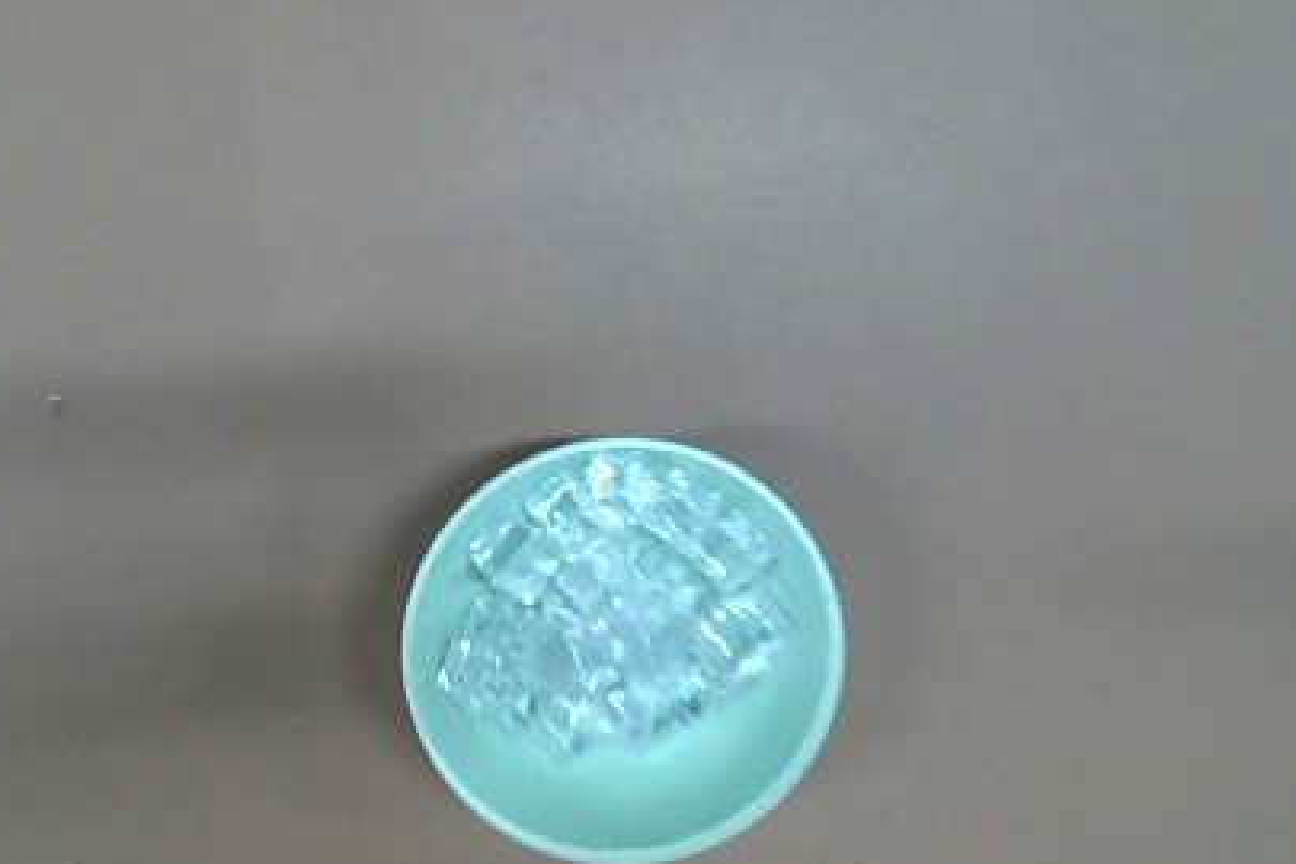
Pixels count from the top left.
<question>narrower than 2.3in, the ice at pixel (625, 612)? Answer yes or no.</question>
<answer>no</answer>
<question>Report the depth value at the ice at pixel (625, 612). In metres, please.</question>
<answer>0.397m</answer>
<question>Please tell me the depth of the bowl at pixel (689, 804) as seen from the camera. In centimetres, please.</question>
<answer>39.5cm</answer>
